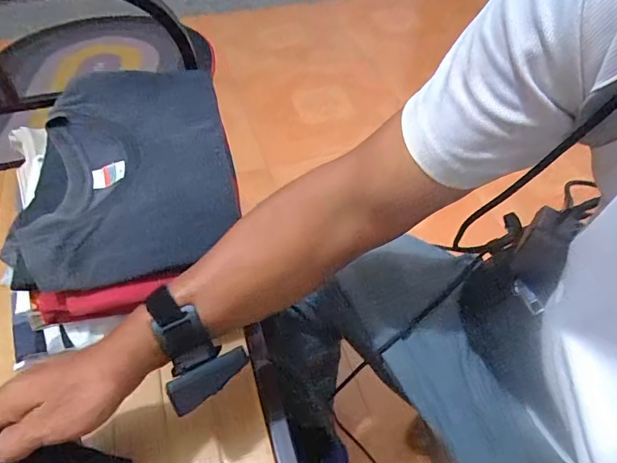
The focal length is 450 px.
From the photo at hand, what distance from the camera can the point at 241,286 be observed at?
0.372m

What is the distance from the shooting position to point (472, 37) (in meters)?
0.278

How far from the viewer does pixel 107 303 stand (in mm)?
450

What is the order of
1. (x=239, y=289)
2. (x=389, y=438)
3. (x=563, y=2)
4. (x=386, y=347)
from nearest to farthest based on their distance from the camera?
(x=563, y=2) → (x=239, y=289) → (x=386, y=347) → (x=389, y=438)

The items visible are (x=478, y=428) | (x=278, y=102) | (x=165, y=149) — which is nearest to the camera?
(x=478, y=428)

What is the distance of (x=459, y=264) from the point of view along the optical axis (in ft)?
1.739

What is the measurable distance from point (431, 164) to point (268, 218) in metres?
0.143

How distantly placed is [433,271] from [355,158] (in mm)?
215

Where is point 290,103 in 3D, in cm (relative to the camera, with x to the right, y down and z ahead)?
(-7.3, -51.1, 181.5)

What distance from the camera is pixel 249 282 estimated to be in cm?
37.4

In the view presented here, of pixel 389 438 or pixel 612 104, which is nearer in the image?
pixel 612 104

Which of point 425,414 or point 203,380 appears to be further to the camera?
point 425,414

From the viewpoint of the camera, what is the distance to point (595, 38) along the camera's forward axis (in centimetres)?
22.3

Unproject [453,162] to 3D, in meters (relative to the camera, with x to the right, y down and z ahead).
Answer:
(0.098, -0.046, 0.303)

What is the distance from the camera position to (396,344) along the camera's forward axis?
0.501 meters

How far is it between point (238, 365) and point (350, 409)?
0.507 meters

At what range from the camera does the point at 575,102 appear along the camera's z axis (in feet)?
0.820

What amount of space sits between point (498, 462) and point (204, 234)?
1.179 ft

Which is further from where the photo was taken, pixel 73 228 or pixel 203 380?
pixel 73 228

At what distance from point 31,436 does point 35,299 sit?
0.164m

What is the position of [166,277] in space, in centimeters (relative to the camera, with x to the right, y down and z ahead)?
(-14.2, 4.6, 45.1)

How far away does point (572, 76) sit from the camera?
24.0 cm

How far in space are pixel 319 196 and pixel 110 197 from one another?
27.7 cm
